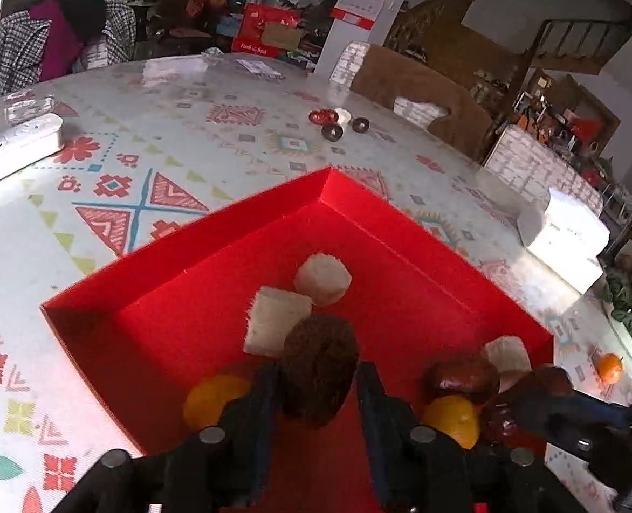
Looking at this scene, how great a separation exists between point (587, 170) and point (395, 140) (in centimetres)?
270.5

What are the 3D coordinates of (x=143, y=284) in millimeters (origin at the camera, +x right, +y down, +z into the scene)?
(-90, 13, 155)

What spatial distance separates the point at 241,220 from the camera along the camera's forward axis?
0.670ft

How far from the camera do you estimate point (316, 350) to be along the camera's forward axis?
0.368 feet

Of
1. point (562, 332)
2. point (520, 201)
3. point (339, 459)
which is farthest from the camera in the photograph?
point (520, 201)

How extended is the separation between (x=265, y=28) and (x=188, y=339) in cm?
273.2

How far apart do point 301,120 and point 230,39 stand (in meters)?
3.279

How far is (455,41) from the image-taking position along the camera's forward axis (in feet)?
10.284

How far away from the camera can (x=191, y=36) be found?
2.489 m

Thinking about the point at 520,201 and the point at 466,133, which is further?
the point at 466,133

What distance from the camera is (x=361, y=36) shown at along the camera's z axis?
6.902 ft

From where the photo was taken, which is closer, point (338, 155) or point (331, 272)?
point (331, 272)

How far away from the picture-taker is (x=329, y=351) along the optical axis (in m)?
0.113

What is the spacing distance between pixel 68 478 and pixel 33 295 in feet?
0.339

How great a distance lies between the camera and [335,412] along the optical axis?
111 millimetres

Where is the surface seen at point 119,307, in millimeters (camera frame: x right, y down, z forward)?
(-100, 24, 147)

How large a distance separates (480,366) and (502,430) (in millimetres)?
43

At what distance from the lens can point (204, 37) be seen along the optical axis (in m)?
2.588

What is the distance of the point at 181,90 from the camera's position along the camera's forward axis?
40.5 centimetres

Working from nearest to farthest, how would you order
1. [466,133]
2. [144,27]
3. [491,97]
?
[466,133] → [144,27] → [491,97]

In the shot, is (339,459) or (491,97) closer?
(339,459)

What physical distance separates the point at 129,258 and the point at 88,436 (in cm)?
8.4

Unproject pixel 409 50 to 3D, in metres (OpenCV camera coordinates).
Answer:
(1.039, -2.372, 3.149)
